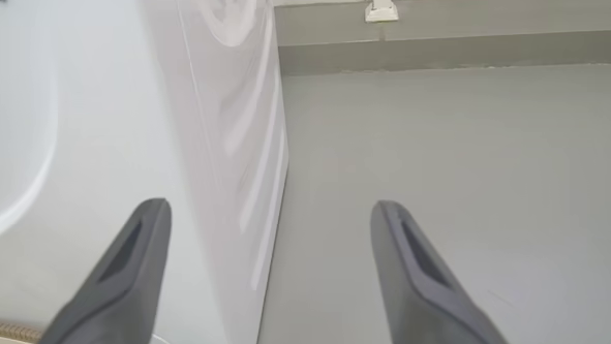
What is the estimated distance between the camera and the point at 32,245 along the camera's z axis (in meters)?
0.410

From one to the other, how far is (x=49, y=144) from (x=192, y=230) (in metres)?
0.123

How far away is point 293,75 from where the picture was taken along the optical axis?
117.2cm

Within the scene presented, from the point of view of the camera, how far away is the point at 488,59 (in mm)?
1114

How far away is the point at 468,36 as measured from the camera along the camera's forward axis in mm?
1098

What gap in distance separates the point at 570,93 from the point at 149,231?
106.8 cm

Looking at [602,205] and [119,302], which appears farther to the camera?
[602,205]

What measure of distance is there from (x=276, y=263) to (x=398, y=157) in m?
0.309

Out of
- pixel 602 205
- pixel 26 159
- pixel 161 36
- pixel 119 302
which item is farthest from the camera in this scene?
pixel 602 205

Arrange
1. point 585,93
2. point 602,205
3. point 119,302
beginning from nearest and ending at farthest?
1. point 119,302
2. point 602,205
3. point 585,93

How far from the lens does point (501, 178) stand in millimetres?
821

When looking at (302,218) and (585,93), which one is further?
(585,93)

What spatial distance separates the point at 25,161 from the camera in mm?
374

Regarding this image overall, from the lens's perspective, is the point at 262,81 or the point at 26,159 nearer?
the point at 26,159

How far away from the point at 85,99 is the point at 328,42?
868 millimetres

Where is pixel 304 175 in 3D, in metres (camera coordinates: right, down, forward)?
(-0.005, 0.005, 0.864)

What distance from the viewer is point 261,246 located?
2.045 feet

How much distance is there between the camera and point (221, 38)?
1.456 ft

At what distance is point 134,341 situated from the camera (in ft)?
0.272

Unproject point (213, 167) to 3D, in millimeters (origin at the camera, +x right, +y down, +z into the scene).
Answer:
(-78, -4, 416)

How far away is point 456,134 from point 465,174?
117 mm

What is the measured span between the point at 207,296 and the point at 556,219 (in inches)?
21.00

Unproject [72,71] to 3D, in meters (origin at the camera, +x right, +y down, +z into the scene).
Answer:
(-0.148, -0.064, 0.308)
